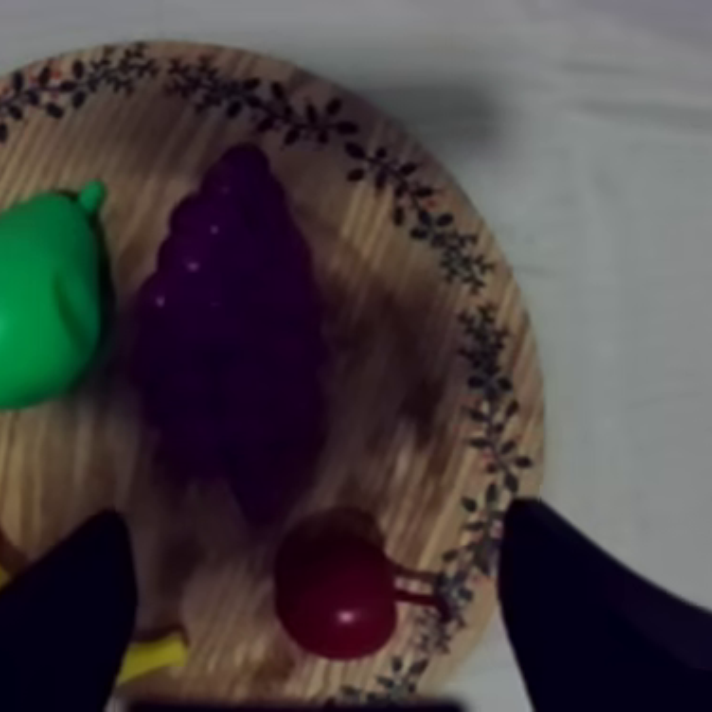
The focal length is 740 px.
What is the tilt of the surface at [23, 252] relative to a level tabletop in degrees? 36°
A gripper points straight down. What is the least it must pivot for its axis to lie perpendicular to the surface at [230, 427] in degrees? 9°
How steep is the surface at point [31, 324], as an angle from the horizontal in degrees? 19°
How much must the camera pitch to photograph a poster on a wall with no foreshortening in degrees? 78°
